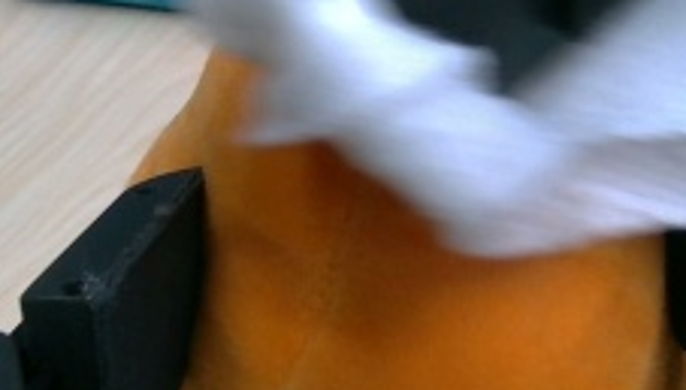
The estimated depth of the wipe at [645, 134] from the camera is 7.3 centimetres.
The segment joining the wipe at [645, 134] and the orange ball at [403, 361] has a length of 3.8 centimetres.
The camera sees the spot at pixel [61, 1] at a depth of 31.7 centimetres.
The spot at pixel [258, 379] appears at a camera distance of 8.0 centimetres.
